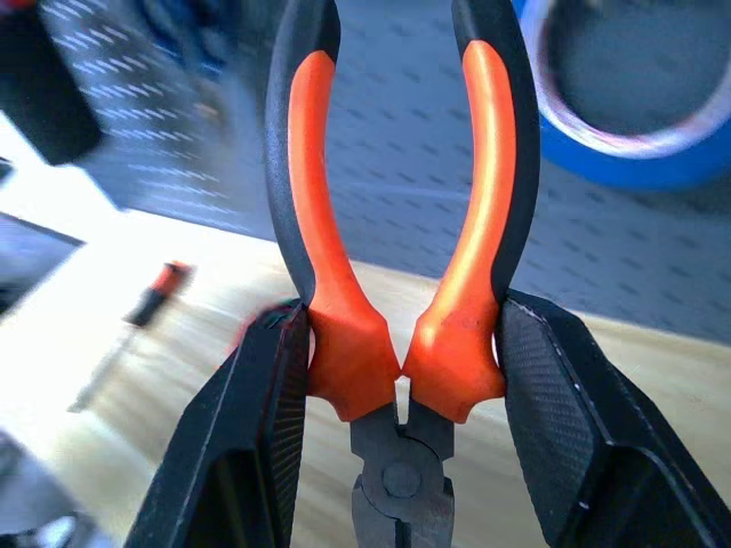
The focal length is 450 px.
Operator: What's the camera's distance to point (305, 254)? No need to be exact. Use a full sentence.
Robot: The camera's distance to point (305, 254) comes out to 9 cm.
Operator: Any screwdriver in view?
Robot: yes
